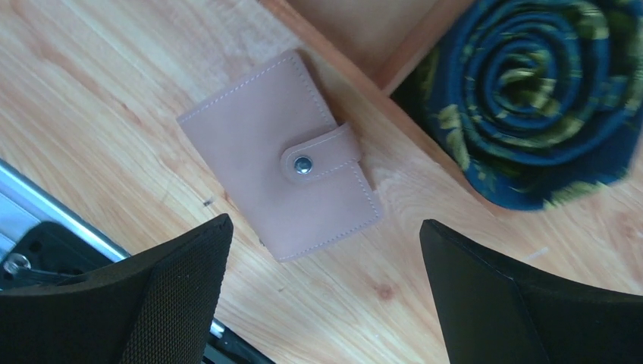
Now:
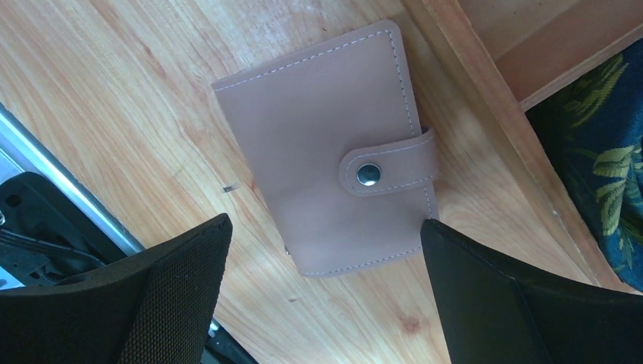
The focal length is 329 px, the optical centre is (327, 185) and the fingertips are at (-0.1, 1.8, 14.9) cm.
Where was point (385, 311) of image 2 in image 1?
[360, 284]
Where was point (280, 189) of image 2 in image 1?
[243, 192]
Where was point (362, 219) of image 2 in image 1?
[311, 203]
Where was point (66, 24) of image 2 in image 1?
[59, 98]
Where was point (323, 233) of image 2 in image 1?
[286, 221]
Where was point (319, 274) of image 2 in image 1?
[290, 257]
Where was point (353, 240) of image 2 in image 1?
[309, 221]
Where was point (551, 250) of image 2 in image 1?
[477, 201]
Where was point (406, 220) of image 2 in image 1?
[347, 197]
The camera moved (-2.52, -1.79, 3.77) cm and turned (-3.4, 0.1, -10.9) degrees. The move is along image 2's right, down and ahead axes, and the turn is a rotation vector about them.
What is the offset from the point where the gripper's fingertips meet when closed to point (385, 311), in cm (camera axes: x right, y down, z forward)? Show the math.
In image 1: (360, 284)
Lens distortion: small
Without the rotation = (360, 284) rotated by (3.4, -0.1, 10.9) degrees = (342, 267)
Shift in y = 267 - 311 = -44 px
Pixels from centre = 267 - 185 = 82 px
Depth = (focal length · move down - pixels from centre · move ahead) / shift = (329 · (-1.79) - 82 · 3.77) / (-44) = (-588.91 - 309.14) / (-44) = -898.05 / (-44) = 20.4 cm
Right of the camera = (x - centre x) · depth / focal length = (385 - 327) · 20.4 / 329 = 3.6 cm
Down from the camera = (y - centre y) · depth / focal length = (311 - 185) · 20.4 / 329 = 7.8 cm
Offset = (right, down, depth) - fingertips = (3.6, 7.8, 20.4) - (-0.1, 1.8, 14.9) = (3.7, 6.0, 5.5) cm
Between the fingers? no
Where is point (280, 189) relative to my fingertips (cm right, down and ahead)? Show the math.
In image 1: (243, 192)
Lens distortion: small
Without the rotation = (243, 192) rotated by (3.4, -0.1, 10.9) degrees = (244, 156)
Shift in x = 244 - 280 = -36 px
Pixels from centre = 244 - 327 = -83 px
Depth = (focal length · move right - pixels from centre · move ahead) / shift = (329 · (-2.52) - (-83) · 3.77) / (-36) = (-829.08 - (-312.91)) / (-36) = -516.17 / (-36) = 14.3 cm
Right of the camera = (x - centre x) · depth / focal length = (280 - 327) · 14.3 / 329 = -2.0 cm
Down from the camera = (y - centre y) · depth / focal length = (189 - 185) · 14.3 / 329 = 0.2 cm
Offset = (right, down, depth) - fingertips = (-2.0, 0.2, 14.3) - (-0.1, 1.8, 14.9) = (-1.9, -1.6, -0.6) cm
Between the fingers? maybe
